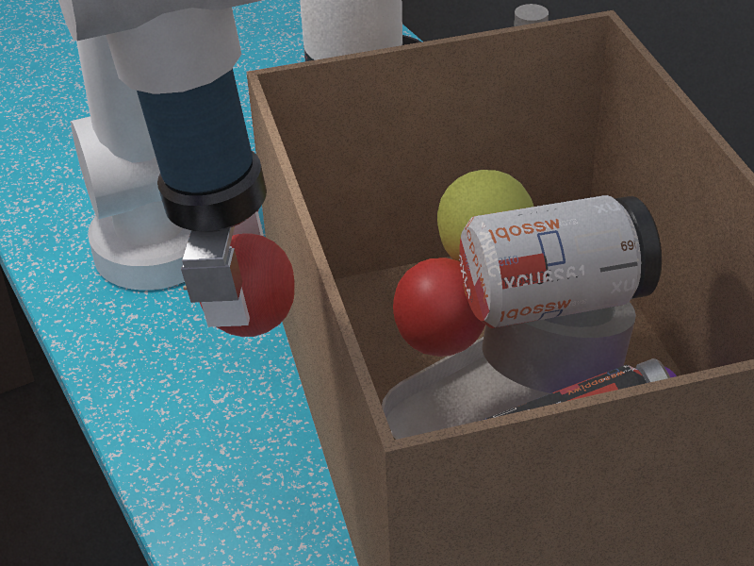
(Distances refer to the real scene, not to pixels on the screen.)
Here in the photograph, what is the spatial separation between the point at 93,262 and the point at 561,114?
0.44 m

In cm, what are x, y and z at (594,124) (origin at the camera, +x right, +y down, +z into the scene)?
(18.5, -13.5, 106.4)

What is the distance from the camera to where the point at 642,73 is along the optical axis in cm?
95.5

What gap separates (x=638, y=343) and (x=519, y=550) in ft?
1.07

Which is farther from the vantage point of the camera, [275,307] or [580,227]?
[580,227]

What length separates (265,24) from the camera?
57.10 inches

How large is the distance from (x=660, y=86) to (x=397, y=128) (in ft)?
0.70

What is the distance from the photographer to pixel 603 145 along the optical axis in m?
1.06

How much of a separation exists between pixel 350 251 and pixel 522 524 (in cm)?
40.6

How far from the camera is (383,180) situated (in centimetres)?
104.2

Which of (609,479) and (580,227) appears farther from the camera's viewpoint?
(580,227)

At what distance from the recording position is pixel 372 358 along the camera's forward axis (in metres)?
1.02

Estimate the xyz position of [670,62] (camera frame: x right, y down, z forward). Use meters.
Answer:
(0.727, -0.545, 3.090)

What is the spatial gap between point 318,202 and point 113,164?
0.558 ft

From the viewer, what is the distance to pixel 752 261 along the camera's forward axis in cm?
84.1

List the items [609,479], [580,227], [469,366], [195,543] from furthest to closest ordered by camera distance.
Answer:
[469,366]
[195,543]
[580,227]
[609,479]

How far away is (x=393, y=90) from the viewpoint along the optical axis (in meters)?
0.99

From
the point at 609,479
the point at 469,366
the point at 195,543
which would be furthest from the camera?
the point at 469,366

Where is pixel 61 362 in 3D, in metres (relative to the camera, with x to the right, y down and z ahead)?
(-0.261, 0.066, 1.032)

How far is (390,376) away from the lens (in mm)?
1003

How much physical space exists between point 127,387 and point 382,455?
0.40 m

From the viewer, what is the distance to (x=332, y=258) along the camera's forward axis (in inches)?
42.56
